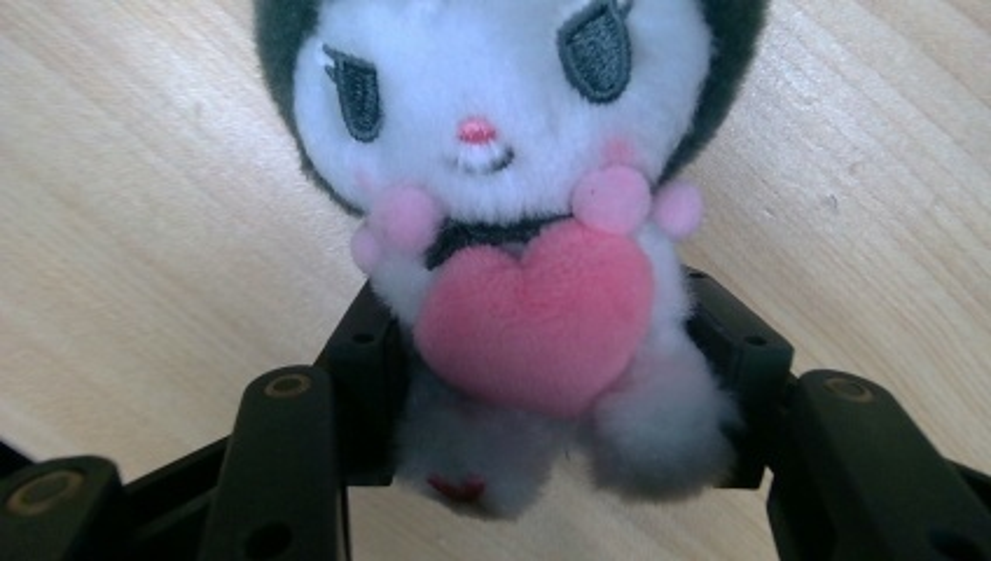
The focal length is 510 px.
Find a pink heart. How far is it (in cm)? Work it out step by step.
Location: (531, 321)
Edges: (436, 281), (637, 344)
Size in pixels = √((637 - 436)² + (344 - 281)²) = 211 px
Actual size ≈ 2.7 cm
Depth = focal length × actual size / size in pixels = 510 × 2.7 / 211 = 6.5 cm
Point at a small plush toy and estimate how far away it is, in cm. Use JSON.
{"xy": [501, 122], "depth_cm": 5.8}
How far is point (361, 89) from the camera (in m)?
0.061
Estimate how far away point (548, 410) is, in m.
0.068
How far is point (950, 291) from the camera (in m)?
0.116
